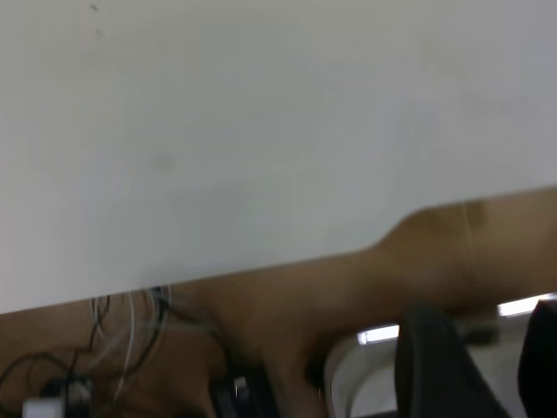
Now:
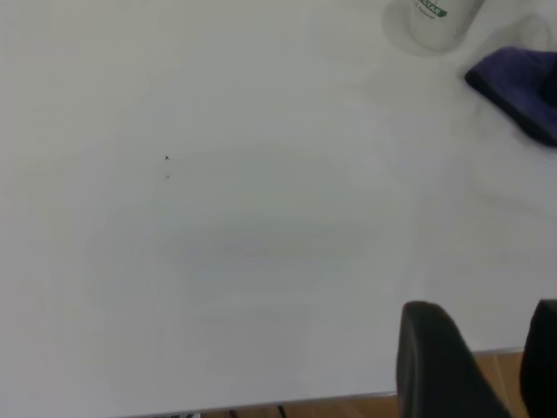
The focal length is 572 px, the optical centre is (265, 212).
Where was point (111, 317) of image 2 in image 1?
[67, 201]
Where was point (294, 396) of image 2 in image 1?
[261, 263]
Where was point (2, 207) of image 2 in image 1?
out of view
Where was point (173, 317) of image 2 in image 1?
[132, 196]
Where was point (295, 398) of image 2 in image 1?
[262, 265]
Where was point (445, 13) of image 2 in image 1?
out of view
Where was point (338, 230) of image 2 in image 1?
[296, 87]
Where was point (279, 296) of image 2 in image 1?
[239, 166]
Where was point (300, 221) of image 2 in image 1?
[254, 81]
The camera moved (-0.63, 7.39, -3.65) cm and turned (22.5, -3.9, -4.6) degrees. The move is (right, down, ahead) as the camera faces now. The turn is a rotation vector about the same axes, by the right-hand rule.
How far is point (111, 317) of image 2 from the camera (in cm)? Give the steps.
In image 1: (67, 201)
Lens distortion: small
Corrected for the turn = (67, 201) rotated by (-22.5, 3.9, 4.6) degrees = (91, 418)
Shift in y = 418 - 317 = 101 px
Pixels from centre = 418 - 212 = 206 px
Depth = (focal length * move down - pixels from centre * move ahead) / shift = (572 * 7.39 - 206 * (-3.65)) / 101 = (4227.08 - (-751.9)) / 101 = 4978.98 / 101 = 49.3 cm
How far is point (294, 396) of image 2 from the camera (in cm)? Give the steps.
In image 1: (261, 263)
Lens distortion: small
Corrected for the turn = (261, 263) rotated by (-22.5, 3.9, 4.6) degrees = (288, 512)
Shift in y = 512 - 396 = 116 px
Pixels from centre = 512 - 212 = 300 px
Depth = (focal length * move down - pixels from centre * move ahead) / shift = (572 * 7.39 - 300 * (-3.65)) / 116 = (4227.08 - (-1095)) / 116 = 5322.08 / 116 = 45.9 cm
